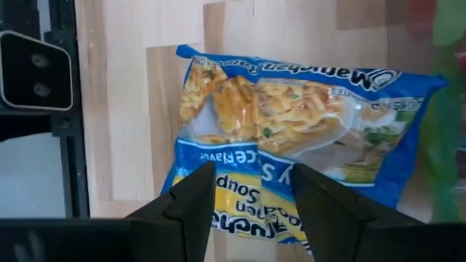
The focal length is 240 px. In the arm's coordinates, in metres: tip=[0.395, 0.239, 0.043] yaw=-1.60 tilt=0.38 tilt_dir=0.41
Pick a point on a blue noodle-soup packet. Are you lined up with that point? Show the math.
Blue noodle-soup packet: at (292, 138)
Going straight down, the gripper lands at: (257, 170)
Gap right in the image ≈ 0.017 m
Gap up in the image ≈ 0.015 m
Image right, in the arm's axes = (cos(yaw), sin(yaw)) = (cos(-1.60), sin(-1.60)) = (-0.029, -1.000)
Image up, in the arm's axes = (-sin(yaw), cos(yaw)) = (1.000, -0.029)
Move = gap right · image right + gap up · image up = 0.017 · (-0.029, -1.000) + 0.015 · (1.000, -0.029) = (0.015, -0.017) m
New position = tip + move = (0.395, 0.239) + (0.015, -0.017) = (0.410, 0.222) m
Length of the move = √(0.015² + (-0.017)²) = 0.023 m
Lined up (within 0.02 m)? 0.023 ≥ 0.02, so no
